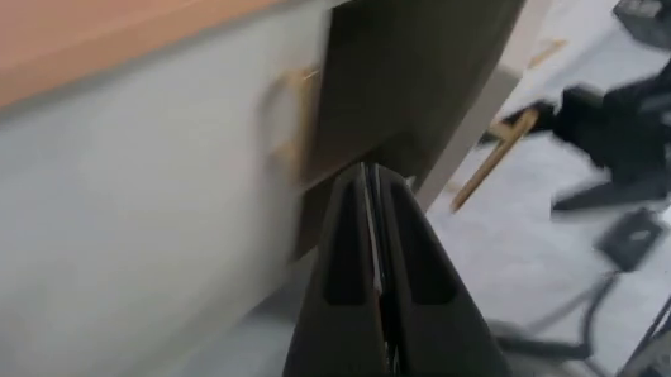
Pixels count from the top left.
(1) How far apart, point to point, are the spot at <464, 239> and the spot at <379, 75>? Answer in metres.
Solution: 0.47 metres
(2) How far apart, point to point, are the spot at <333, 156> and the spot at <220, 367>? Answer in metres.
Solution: 0.45 metres
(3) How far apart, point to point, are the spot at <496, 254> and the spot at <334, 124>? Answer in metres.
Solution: 0.57 metres
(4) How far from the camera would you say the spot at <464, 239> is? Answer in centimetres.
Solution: 94 centimetres
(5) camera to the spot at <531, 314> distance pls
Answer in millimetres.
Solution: 896 millimetres
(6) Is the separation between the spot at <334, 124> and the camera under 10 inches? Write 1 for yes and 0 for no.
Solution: 0
